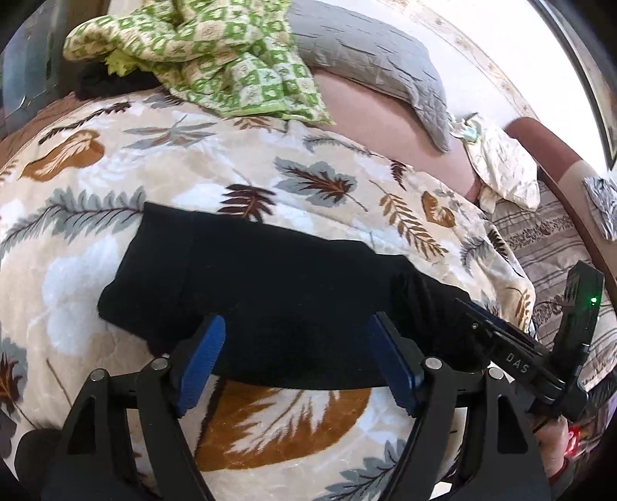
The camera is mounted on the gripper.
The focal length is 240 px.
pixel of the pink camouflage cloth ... No pink camouflage cloth in this image
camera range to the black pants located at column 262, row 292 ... 0.178 meters
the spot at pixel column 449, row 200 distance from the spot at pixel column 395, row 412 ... 0.582 meters
